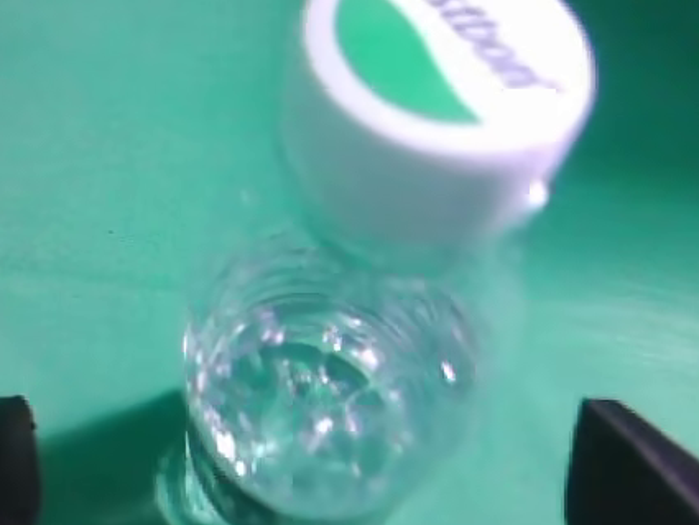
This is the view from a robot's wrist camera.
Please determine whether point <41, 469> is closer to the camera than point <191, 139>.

Yes

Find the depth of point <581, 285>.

10.5 inches.

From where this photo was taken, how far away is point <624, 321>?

10.3 inches or so.

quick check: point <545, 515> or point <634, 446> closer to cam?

point <634, 446>

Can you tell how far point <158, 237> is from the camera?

That's 10.0 inches.

